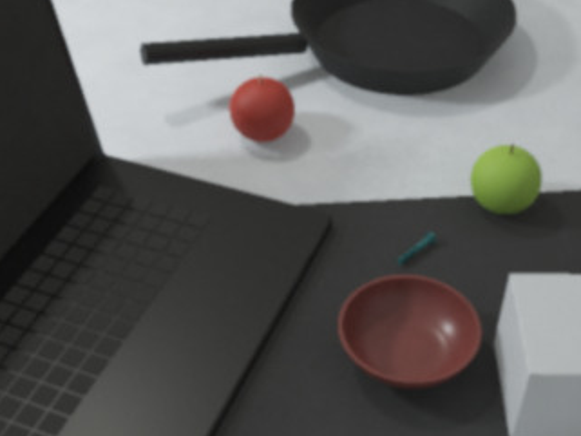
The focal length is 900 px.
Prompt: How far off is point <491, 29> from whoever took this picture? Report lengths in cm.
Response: 99.9

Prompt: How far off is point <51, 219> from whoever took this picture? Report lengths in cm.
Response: 78.9

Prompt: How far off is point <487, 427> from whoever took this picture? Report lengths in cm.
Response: 63.5

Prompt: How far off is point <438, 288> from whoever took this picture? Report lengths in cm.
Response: 69.8

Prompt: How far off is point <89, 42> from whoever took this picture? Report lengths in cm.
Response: 102.3

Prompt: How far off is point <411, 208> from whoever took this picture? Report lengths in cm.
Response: 80.9

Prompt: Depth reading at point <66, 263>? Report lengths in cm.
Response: 74.8

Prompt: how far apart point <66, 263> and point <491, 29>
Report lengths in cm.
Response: 53.5

